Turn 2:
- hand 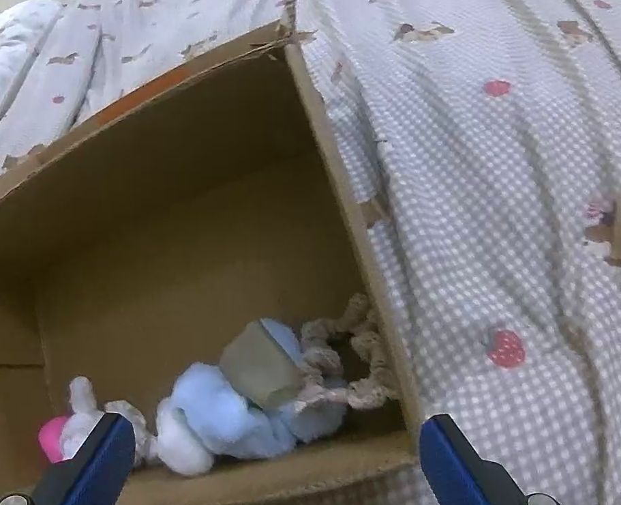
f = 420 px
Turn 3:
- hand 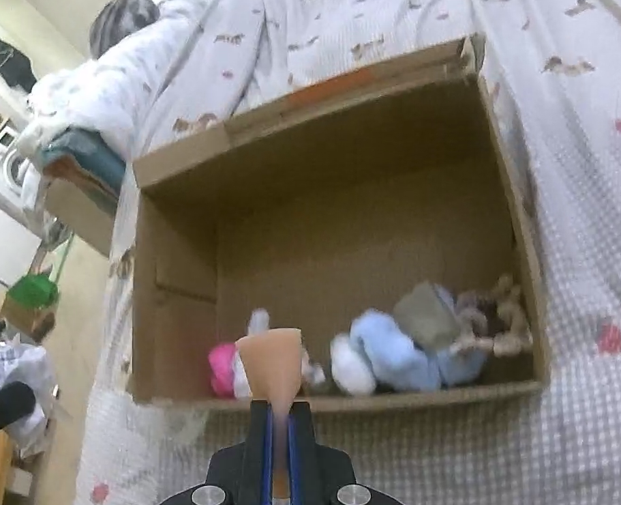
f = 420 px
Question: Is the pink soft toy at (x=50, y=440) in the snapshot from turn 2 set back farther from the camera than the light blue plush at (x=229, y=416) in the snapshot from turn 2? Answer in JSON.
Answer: {"value": true}

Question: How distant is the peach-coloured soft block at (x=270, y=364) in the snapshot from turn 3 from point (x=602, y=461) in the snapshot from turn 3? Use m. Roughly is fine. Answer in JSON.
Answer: {"value_m": 0.20}

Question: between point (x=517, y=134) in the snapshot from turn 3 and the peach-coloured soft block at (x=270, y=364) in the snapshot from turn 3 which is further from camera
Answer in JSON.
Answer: {"value": "point (x=517, y=134) in the snapshot from turn 3"}

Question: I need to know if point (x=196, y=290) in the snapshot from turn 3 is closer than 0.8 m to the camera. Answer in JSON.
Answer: {"value": true}

